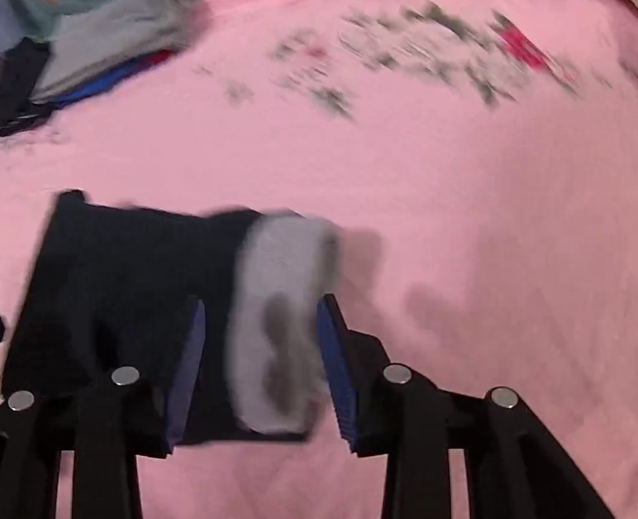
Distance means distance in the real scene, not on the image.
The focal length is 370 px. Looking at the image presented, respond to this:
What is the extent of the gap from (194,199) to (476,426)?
0.288 m

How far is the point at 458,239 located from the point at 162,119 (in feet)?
1.101

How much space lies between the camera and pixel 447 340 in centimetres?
21.4

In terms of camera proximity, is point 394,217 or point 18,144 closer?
point 394,217

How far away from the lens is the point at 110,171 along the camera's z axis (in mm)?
347

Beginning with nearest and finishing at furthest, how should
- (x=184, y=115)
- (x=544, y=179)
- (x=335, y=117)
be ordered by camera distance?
1. (x=544, y=179)
2. (x=335, y=117)
3. (x=184, y=115)

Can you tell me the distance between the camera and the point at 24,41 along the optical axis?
0.457 m

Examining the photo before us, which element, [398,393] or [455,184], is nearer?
[398,393]

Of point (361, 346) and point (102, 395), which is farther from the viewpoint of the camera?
point (361, 346)

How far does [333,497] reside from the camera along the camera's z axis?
0.176 metres

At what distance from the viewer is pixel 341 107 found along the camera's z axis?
12.78 inches

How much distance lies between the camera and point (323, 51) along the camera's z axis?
14.51 inches

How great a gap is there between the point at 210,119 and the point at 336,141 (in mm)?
143

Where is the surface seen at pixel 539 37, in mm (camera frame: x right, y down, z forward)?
(294, -260, 339)

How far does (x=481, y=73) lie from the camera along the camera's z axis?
319 millimetres

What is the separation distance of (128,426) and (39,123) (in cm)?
59.5

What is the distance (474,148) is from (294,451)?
26.1 centimetres

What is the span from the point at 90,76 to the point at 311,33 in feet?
1.020

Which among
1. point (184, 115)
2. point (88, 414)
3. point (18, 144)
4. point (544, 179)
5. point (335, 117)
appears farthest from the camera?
point (18, 144)

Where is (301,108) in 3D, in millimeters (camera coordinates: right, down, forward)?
(-15, -145, 334)

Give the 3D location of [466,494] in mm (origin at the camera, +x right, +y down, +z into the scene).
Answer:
(87, 132, 163)

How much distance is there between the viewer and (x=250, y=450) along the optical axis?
0.197 m

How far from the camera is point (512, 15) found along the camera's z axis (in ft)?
1.170
